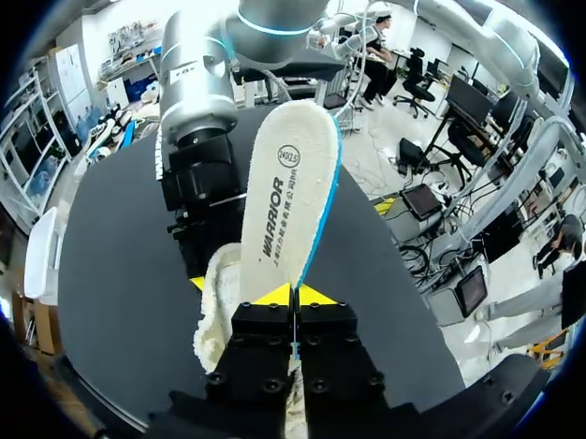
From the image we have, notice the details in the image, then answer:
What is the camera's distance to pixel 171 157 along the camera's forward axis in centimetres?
17.6

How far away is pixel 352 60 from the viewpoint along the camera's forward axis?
1.275 meters

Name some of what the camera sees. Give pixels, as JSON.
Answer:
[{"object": "insole", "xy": [289, 190]}]

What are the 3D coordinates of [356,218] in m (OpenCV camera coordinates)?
(0.103, -0.001, 0.311)

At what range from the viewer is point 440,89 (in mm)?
2281

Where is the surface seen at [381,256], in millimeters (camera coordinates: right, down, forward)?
(134, 58, 276)

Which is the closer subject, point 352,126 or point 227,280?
point 227,280

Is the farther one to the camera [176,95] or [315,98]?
[315,98]

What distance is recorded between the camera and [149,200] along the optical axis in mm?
299

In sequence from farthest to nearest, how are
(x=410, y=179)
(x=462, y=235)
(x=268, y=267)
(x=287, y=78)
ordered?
(x=287, y=78) → (x=410, y=179) → (x=462, y=235) → (x=268, y=267)

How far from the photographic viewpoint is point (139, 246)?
25.0cm

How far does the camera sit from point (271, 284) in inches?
4.94

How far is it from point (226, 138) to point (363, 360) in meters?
0.211

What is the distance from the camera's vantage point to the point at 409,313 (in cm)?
22.8

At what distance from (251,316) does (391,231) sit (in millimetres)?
1127

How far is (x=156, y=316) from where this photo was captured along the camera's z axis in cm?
20.0

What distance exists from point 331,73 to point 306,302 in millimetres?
1364

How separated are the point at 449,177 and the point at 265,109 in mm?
2135
